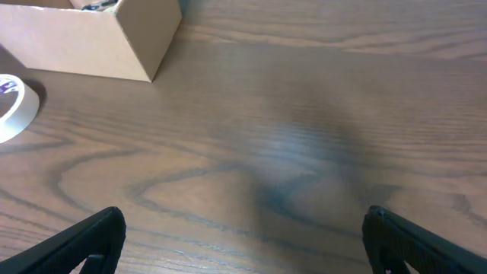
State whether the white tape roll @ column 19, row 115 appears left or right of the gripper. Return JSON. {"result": "left"}
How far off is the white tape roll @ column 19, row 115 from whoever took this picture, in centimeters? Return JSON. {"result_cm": 28.7}
